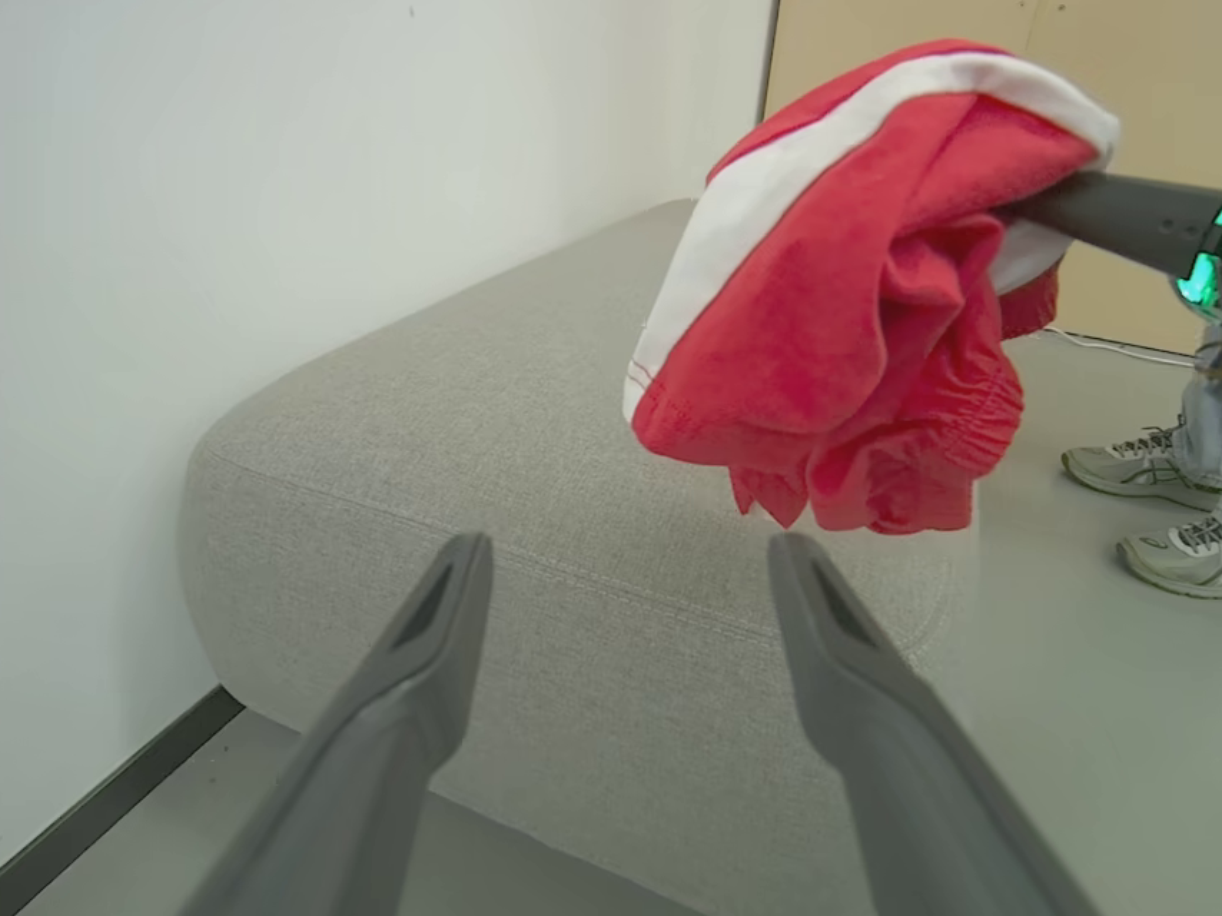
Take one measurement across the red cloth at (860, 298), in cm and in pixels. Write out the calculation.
Real span ≈ 14.4 cm
Endpoints: (777, 518), (959, 42)
Span in the image = √((959 - 777)² + (518 - 42)²) = 510 px
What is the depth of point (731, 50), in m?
1.399
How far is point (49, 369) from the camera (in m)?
0.444
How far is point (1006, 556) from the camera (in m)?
0.998
